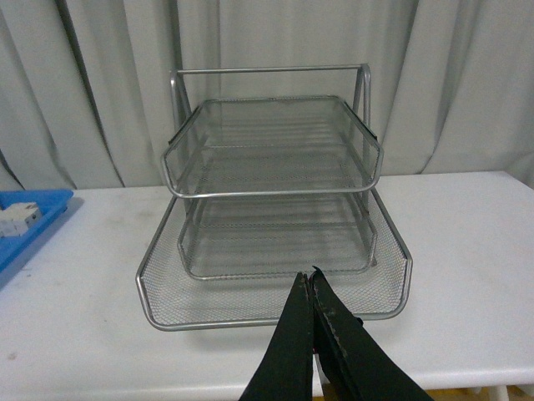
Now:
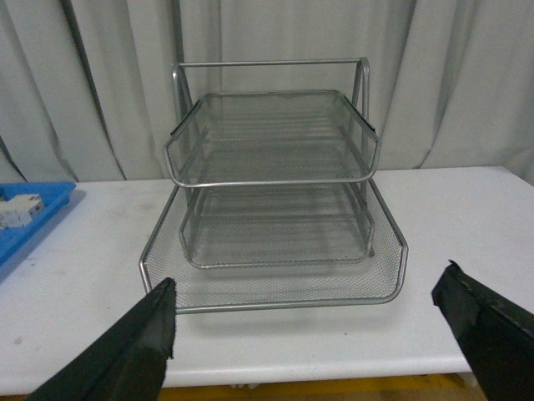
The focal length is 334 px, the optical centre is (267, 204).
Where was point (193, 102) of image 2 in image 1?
[192, 109]
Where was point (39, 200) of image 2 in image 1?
[36, 208]
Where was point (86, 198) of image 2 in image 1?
[83, 206]
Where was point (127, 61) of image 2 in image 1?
[125, 67]
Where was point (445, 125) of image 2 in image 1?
[446, 130]
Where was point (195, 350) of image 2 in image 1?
[194, 365]
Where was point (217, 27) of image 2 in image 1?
[216, 33]
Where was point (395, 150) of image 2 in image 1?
[397, 156]
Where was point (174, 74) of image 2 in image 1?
[172, 81]
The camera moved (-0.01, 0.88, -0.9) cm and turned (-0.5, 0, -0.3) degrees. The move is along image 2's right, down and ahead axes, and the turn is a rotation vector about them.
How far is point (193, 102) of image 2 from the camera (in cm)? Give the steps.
Match in image 1: (192, 109)
Lens distortion: small
Corrected for the turn = (192, 109) rotated by (0.5, 0, 0.3) degrees = (192, 105)
Shift in y = 105 − 102 = 3 px, too small to triangulate
Depth by eye ≈ 64.9 cm
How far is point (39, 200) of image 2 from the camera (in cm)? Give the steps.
Match in image 1: (36, 208)
Lens distortion: small
Corrected for the turn = (36, 208) rotated by (0.5, 0, 0.3) degrees = (36, 204)
Shift in y = 204 − 200 = 4 px, too small to triangulate
Depth by eye ≈ 61.3 cm
